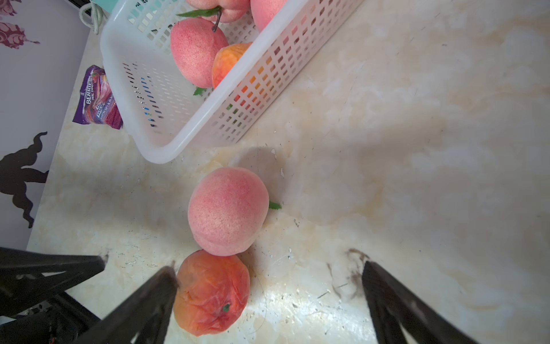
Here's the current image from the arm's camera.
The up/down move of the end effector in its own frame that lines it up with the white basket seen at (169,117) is 33 mm up.
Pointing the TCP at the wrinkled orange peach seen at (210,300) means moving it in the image down.
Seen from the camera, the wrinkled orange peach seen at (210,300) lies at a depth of 171 mm.
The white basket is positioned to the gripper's left.
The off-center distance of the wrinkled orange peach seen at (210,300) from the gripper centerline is 52 mm to the left.
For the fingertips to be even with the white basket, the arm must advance 171 mm.
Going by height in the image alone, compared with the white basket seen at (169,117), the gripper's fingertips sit lower.
